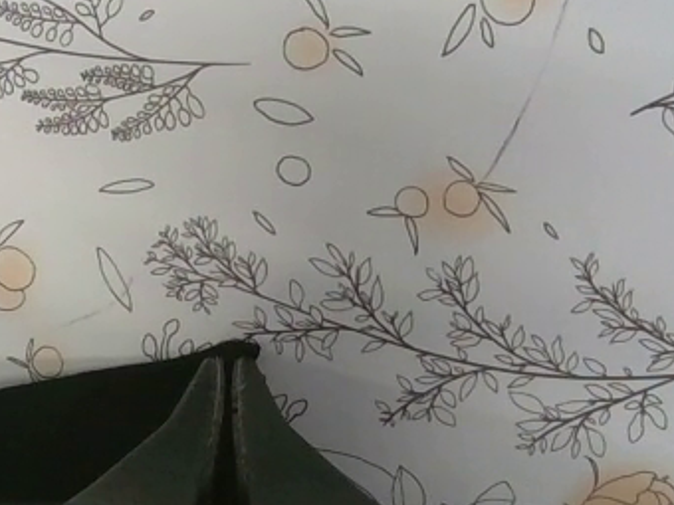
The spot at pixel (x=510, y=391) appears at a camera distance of 15 cm.
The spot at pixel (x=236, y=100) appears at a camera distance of 15 cm.
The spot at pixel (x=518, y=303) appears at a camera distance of 15 cm.
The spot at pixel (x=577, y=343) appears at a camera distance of 15 cm.
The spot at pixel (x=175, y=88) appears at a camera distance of 15 cm.
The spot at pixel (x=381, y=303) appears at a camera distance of 15 cm.
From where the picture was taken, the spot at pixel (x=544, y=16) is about 15 cm away.
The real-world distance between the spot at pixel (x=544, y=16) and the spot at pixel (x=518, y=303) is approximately 5 cm.
